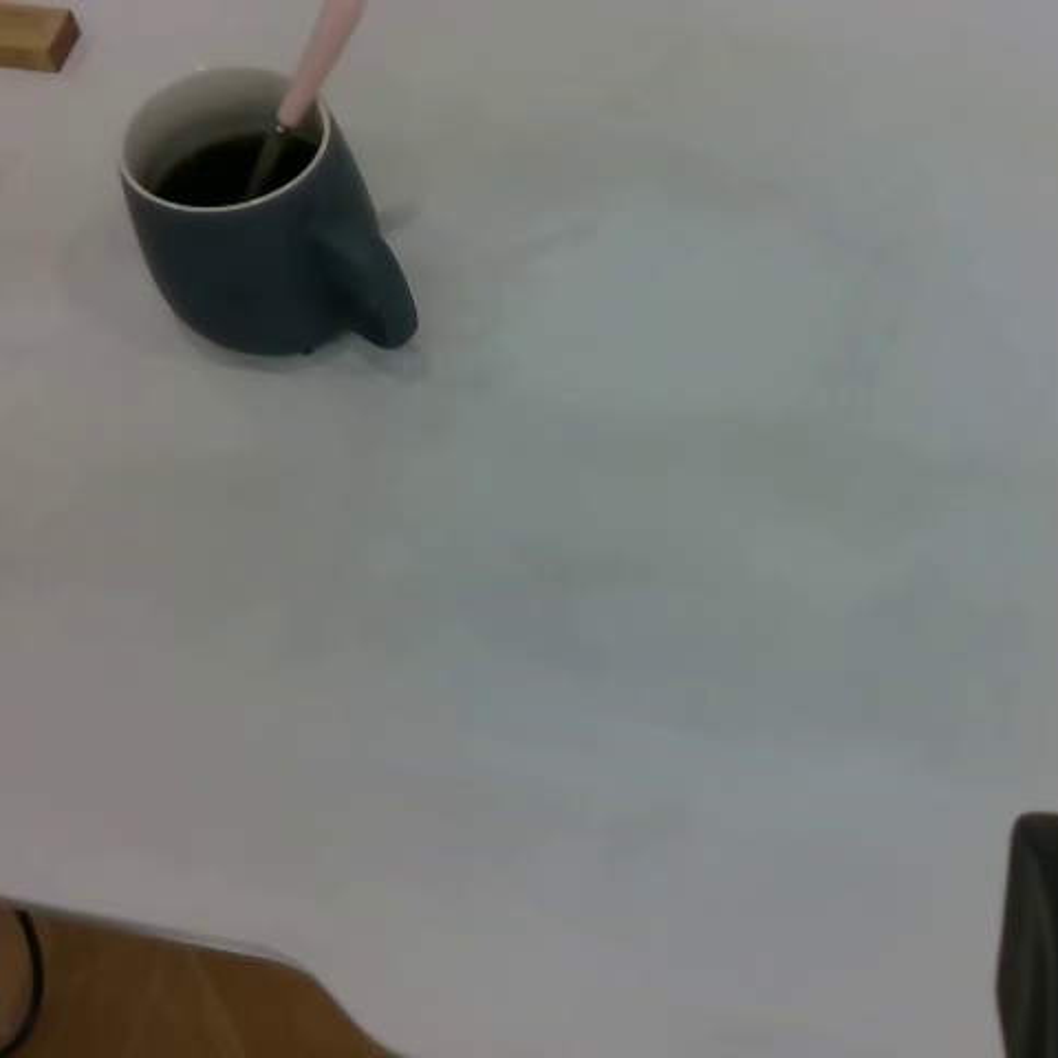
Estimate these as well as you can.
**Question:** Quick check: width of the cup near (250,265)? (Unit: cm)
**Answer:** ~9.1 cm

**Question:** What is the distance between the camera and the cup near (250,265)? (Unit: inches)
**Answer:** ~20.5 in

